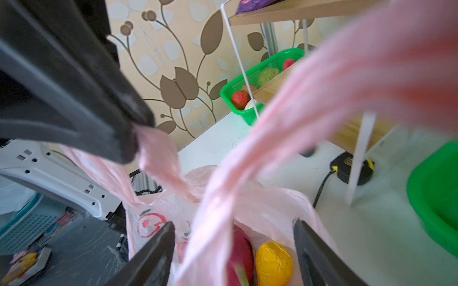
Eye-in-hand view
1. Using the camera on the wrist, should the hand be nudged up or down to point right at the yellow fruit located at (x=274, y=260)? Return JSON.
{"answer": "down"}
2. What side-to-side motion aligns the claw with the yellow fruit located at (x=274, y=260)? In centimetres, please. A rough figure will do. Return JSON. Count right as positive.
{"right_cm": 7}
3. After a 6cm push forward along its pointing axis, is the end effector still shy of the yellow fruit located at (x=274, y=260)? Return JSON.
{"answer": true}
